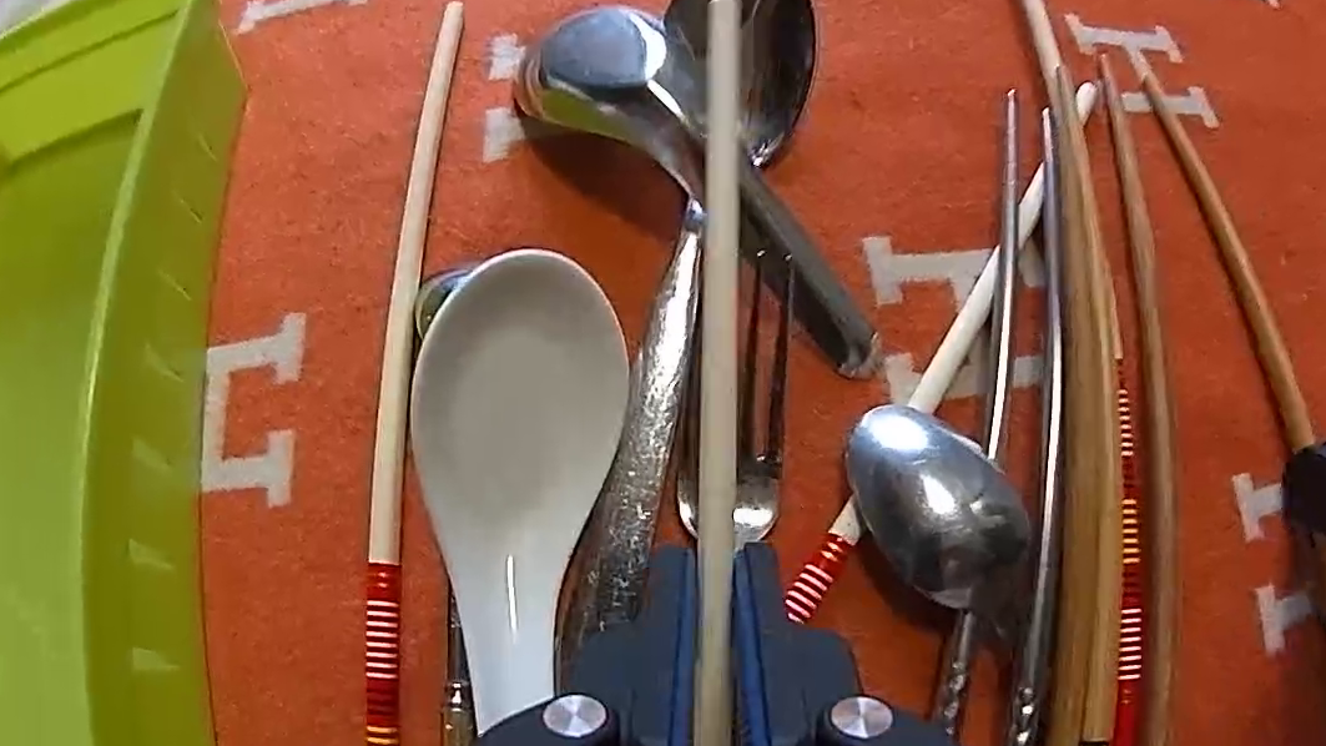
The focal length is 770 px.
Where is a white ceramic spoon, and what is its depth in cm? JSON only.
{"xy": [518, 377], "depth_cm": 14.0}
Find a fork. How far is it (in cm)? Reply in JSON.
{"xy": [761, 462], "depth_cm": 15.0}
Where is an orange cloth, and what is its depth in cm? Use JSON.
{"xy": [921, 33], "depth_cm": 19.7}
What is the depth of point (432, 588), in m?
0.141
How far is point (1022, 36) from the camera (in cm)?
20.0
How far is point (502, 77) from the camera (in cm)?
18.5
